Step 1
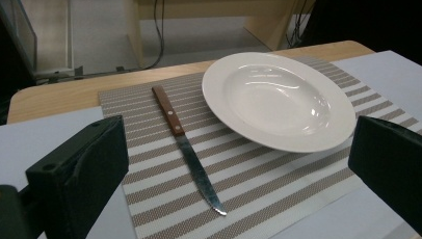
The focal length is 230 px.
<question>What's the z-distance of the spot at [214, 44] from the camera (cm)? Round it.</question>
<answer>198 cm</answer>
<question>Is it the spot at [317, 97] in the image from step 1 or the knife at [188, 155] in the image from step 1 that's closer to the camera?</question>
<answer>The knife at [188, 155] in the image from step 1</answer>
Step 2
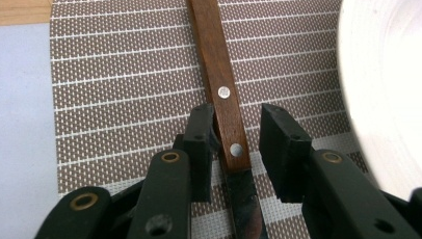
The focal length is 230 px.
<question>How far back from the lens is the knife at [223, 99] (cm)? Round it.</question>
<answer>10 cm</answer>
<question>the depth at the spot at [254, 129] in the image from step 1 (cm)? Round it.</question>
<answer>27 cm</answer>
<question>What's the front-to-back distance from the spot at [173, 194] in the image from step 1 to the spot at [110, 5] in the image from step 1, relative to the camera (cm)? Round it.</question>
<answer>205 cm</answer>
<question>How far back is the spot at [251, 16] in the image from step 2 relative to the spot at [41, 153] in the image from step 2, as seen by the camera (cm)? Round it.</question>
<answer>4 cm</answer>
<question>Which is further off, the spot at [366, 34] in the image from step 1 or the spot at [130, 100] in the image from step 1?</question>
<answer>The spot at [366, 34] in the image from step 1</answer>
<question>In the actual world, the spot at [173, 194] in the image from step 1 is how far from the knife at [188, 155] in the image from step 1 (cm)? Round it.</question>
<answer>5 cm</answer>
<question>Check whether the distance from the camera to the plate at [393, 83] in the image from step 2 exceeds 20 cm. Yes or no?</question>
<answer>No</answer>
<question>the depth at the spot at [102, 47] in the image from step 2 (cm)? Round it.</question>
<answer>12 cm</answer>
